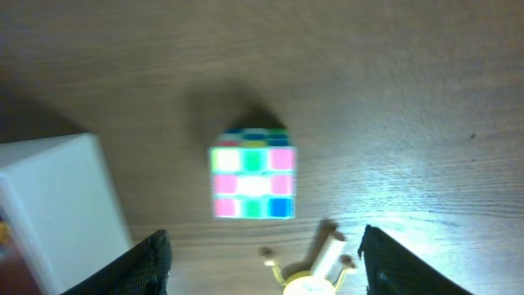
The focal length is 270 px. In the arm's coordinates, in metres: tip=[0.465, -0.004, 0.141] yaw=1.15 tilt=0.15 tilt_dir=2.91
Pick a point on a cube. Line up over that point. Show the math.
Cube: pixel (251, 152)
Going straight down, the gripper lands at: (264, 160)
Gap right in the picture: about -0.009 m
Gap up in the picture: about 0.005 m
Picture right, in the arm's axes = (cos(yaw), sin(yaw)) = (cos(1.15), sin(1.15)) = (0.408, 0.913)
Picture up, in the arm's axes = (-sin(yaw), cos(yaw)) = (-0.913, 0.408)
Move = gap right * picture right + gap up * picture up = -0.009 * (0.408, 0.913) + 0.005 * (-0.913, 0.408) = (-0.008, -0.006) m
Goal = tip + move = (0.465, -0.004) + (-0.008, -0.006) = (0.457, -0.010) m
Distance to move = sqrt((-0.008)^2 + (-0.006)^2) = 0.010 m
Lined up to begin with (within 0.02 m)? 0.010 < 0.02, so yes
